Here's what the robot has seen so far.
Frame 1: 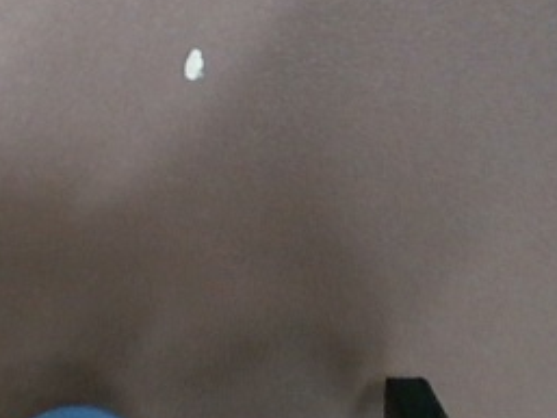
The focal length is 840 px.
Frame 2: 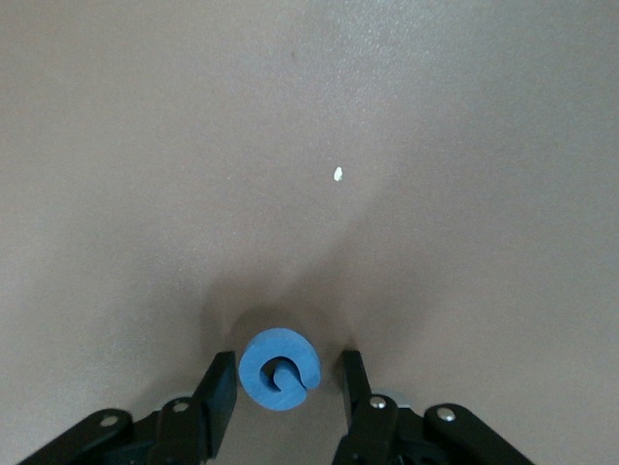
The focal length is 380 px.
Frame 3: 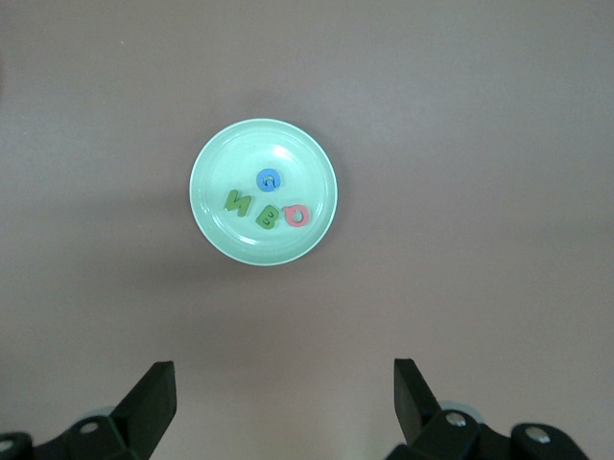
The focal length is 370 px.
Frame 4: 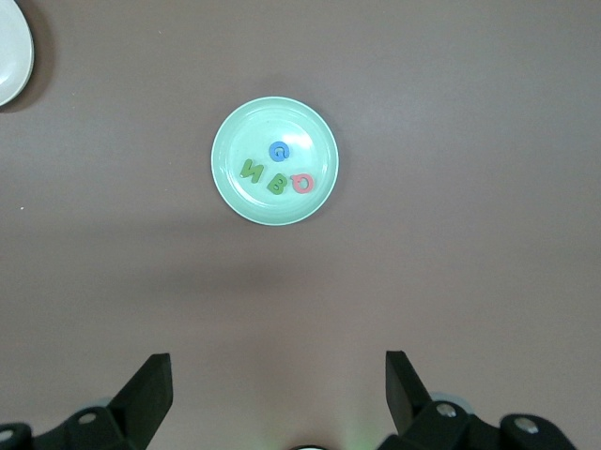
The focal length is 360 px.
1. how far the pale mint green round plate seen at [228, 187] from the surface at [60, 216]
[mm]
298mm
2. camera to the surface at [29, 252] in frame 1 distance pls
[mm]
150mm or so.
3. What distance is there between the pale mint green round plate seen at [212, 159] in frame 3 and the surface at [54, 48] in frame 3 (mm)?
My estimate is 247mm.
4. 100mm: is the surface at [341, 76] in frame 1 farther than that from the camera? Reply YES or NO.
YES
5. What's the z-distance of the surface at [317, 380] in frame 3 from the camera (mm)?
Maybe 588mm.
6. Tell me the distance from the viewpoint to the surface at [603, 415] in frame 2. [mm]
Its depth is about 157mm.
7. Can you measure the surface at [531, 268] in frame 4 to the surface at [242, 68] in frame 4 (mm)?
Roughly 579mm.
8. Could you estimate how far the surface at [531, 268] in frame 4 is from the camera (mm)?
About 611mm.
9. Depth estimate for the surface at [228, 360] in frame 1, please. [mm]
159mm.
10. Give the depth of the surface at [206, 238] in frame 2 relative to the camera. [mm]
Its depth is about 153mm.
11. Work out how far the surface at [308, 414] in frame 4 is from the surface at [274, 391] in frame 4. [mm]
approx 78mm
